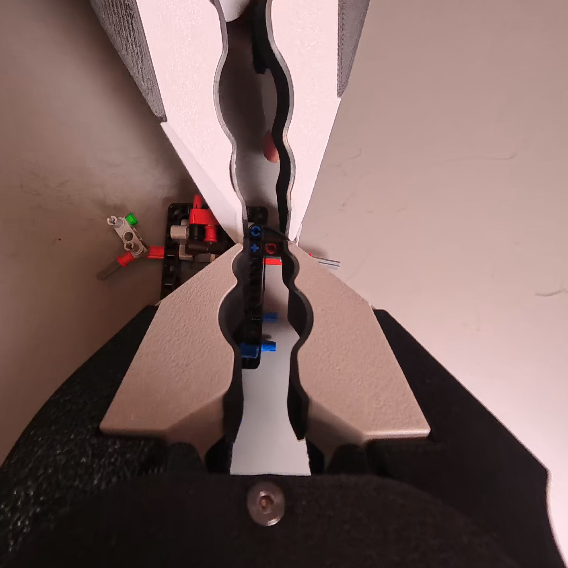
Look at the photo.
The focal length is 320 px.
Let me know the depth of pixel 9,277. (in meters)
It's roughly 0.189 m from the lens.
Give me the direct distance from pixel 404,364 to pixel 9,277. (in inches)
Best guess: 8.9 in.
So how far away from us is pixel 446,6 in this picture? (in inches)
I'd estimate 7.7 in.
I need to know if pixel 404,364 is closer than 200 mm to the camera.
yes
